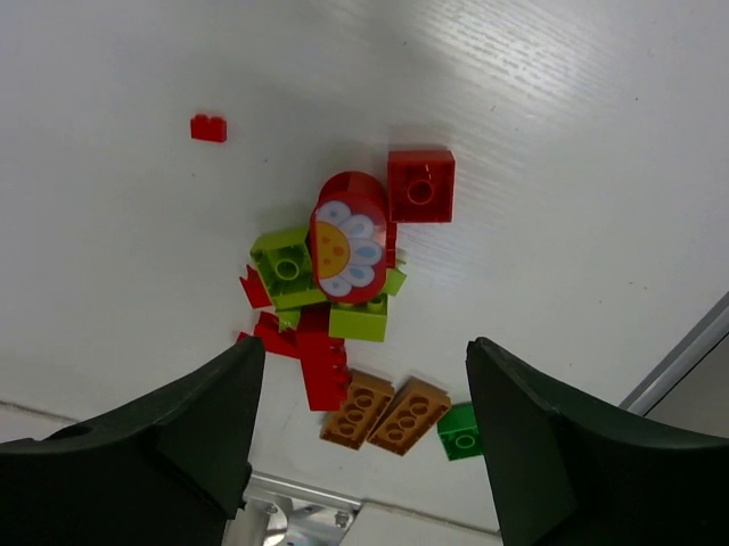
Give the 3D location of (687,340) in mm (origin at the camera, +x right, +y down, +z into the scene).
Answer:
(201, 40, 283)

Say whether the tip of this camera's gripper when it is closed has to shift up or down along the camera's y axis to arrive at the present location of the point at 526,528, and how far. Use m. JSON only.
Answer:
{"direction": "down", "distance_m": 0.032}

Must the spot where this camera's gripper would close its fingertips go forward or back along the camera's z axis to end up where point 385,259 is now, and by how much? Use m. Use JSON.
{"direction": "forward", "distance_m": 0.077}

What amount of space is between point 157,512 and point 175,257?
21.5 centimetres

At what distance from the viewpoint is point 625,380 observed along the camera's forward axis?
11.90 inches

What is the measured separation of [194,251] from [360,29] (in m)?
0.153

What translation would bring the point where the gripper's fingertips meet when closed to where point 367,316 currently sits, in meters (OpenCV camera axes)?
(0.000, -0.001, 0.097)

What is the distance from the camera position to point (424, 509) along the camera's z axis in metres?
0.388

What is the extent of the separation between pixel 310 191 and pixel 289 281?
5.1 cm

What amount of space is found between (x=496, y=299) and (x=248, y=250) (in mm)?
150

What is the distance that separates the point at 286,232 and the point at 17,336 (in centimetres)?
21.3

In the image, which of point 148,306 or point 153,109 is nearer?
point 153,109

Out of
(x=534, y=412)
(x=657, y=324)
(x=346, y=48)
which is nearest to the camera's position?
(x=534, y=412)

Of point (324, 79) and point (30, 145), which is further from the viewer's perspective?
point (30, 145)

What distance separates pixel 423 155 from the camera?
0.217 meters

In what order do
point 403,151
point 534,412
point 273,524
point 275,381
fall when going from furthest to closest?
point 273,524, point 275,381, point 403,151, point 534,412

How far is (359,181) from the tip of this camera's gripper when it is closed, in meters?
0.103

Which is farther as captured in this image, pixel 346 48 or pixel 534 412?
pixel 346 48

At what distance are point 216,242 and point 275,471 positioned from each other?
0.698 ft

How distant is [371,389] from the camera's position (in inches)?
11.76

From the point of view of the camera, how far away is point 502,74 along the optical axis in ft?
0.679

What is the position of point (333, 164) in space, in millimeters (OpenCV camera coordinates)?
(-21, -59, 233)

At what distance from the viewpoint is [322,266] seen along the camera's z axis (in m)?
0.229

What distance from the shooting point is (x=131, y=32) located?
20.4 centimetres

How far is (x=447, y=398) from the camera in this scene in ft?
1.008

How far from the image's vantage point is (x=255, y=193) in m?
0.243

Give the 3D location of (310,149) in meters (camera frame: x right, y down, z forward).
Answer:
(-0.032, -0.066, 0.229)
